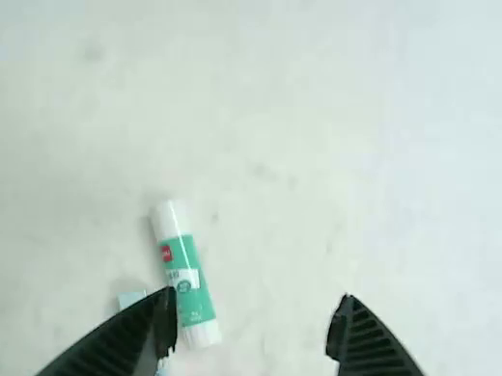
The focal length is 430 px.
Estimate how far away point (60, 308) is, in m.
0.275
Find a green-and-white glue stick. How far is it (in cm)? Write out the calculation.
Pixel: (168, 216)
Edge pixels: (164, 201), (205, 346)
Size in pixels = sqrt((205 - 164)**2 + (346 - 201)**2) = 151 px
Physical size ~ 9.4 cm
Distance = focal length * physical size / size in pixels = 430 * 9.4 / 151 = 26.8 cm
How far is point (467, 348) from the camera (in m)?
0.289
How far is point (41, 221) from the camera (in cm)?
28.0
